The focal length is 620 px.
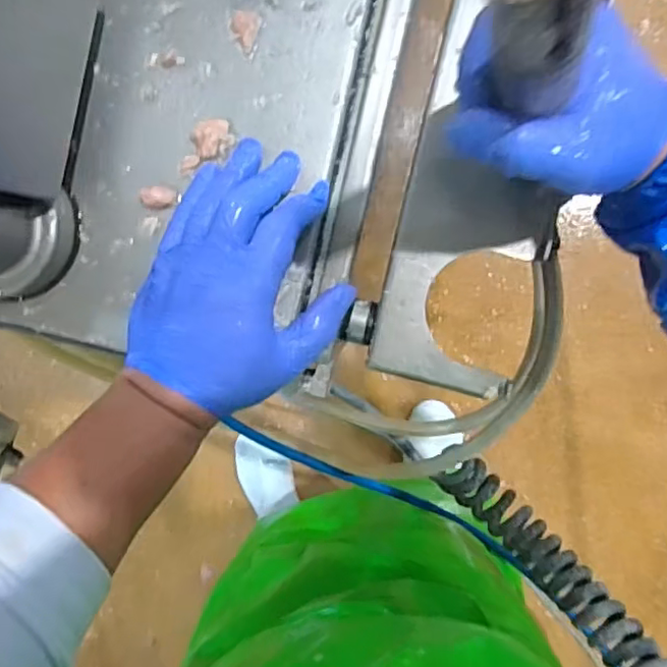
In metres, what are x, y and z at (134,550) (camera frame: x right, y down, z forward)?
(-0.428, 0.463, 1.353)

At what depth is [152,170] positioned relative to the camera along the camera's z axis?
386 mm

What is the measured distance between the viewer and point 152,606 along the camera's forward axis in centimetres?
137.1

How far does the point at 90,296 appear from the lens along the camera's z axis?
400mm

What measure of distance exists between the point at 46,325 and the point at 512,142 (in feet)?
1.021

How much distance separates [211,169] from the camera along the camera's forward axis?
0.375 meters

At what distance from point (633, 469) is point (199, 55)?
1.210 m

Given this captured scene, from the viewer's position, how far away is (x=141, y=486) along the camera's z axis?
0.329m

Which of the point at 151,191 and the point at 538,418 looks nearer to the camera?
the point at 151,191

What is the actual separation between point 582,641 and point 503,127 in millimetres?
571

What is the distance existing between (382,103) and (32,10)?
0.684 ft

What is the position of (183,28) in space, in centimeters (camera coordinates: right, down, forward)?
(-9.5, -19.4, 37.6)

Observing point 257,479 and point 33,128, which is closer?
point 33,128

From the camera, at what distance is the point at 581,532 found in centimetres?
120.7

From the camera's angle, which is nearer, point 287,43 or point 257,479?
point 287,43

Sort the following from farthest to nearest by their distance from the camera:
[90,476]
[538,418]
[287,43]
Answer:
[538,418], [287,43], [90,476]

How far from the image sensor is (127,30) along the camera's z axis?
37.9 centimetres

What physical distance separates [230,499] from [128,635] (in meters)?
0.384

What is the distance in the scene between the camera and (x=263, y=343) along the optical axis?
0.347m

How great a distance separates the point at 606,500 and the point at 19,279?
4.014 feet

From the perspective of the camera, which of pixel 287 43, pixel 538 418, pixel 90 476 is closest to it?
pixel 90 476

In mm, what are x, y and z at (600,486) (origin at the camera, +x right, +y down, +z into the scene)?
(533, 303, 1287)

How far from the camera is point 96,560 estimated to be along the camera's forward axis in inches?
12.15
